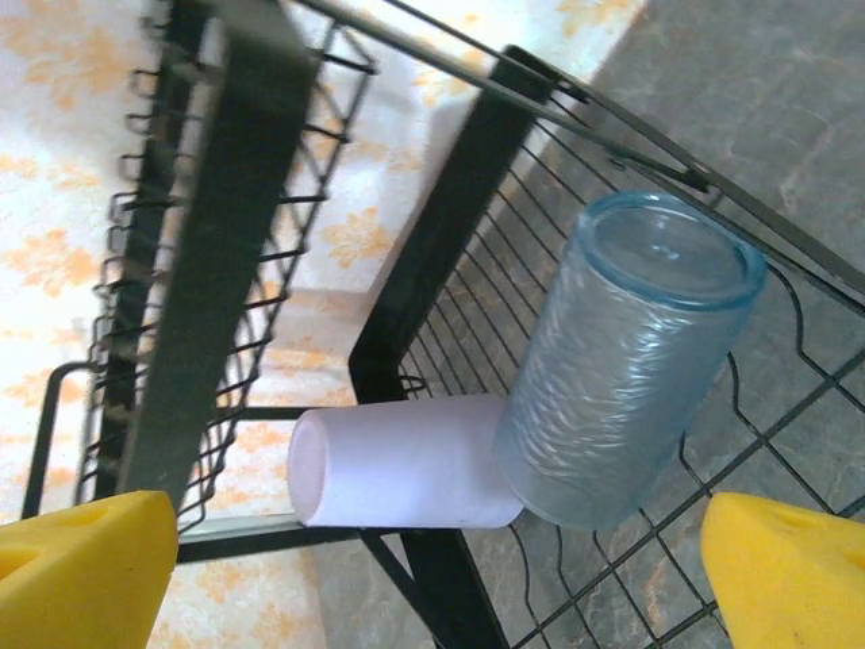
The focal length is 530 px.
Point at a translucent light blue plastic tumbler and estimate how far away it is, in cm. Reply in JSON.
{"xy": [646, 310], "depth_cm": 17.3}
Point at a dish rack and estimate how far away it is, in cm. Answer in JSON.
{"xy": [545, 145], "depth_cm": 36.8}
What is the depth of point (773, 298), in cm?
23.1
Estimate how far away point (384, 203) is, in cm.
38.0
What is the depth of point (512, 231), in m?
0.39
